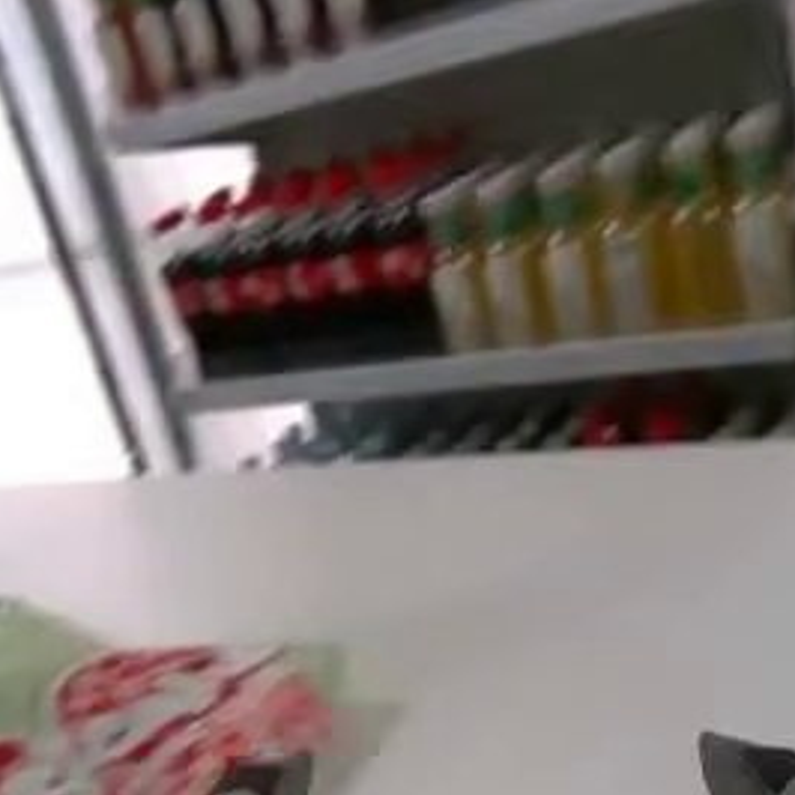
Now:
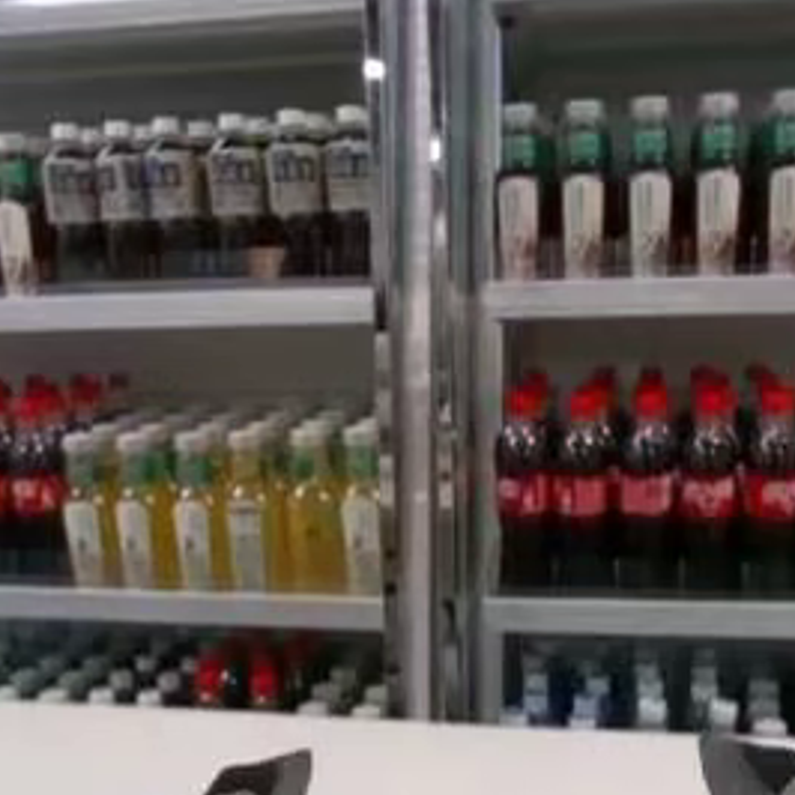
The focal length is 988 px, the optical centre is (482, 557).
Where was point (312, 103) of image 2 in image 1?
out of view
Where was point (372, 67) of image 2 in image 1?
out of view
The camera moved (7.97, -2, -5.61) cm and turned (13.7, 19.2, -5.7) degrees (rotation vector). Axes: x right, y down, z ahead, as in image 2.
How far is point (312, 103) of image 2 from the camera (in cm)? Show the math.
Match in image 1: out of view, so can't triangulate
Estimated depth ≈ 137.1 cm
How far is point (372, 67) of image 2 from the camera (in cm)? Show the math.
Match in image 1: out of view, so can't triangulate
Estimated depth ≈ 97.4 cm
